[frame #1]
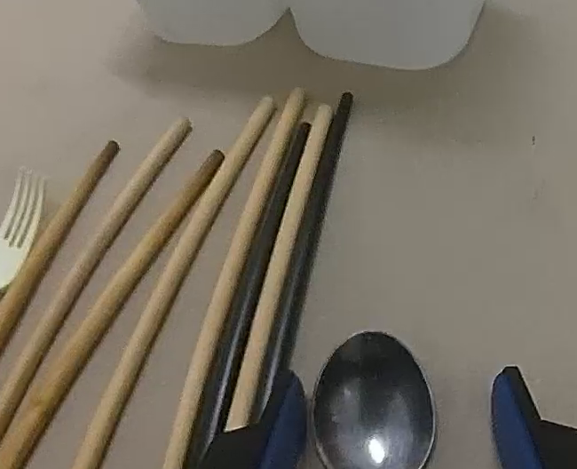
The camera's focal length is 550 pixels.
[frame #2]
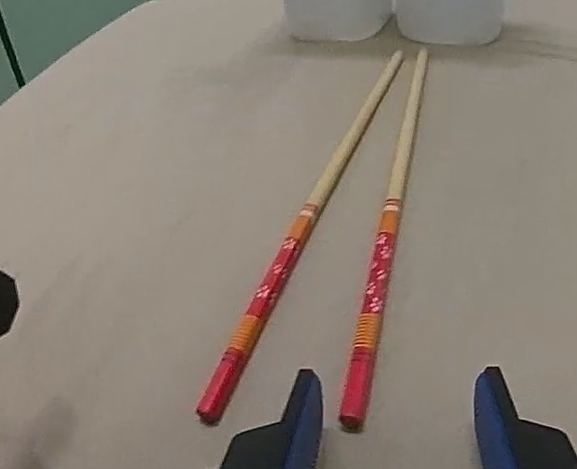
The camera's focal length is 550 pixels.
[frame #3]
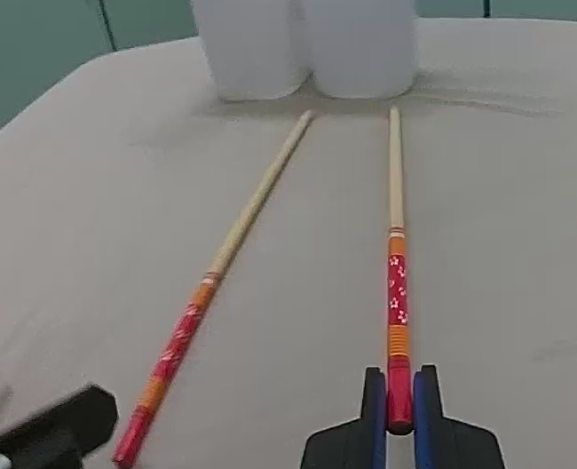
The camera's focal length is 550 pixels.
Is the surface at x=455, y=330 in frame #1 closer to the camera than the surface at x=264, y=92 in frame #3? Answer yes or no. yes
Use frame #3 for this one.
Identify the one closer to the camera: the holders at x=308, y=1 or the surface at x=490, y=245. the surface at x=490, y=245
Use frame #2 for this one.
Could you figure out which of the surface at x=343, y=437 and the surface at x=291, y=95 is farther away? the surface at x=291, y=95
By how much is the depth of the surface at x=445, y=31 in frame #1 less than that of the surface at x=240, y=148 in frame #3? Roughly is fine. 15 centimeters
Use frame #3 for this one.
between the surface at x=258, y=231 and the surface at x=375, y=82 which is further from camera the surface at x=375, y=82
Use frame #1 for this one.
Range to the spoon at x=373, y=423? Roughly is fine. 12 centimeters
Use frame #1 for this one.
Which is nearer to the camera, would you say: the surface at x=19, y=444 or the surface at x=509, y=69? the surface at x=19, y=444
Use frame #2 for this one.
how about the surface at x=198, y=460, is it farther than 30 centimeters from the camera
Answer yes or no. no
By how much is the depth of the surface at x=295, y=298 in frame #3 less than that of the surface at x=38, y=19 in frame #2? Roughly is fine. 117 centimeters
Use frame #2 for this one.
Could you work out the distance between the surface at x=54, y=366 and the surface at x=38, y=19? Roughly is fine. 152 centimeters
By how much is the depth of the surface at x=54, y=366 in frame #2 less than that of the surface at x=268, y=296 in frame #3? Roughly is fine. 4 centimeters
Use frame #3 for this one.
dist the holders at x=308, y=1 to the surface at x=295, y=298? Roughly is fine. 20 centimeters
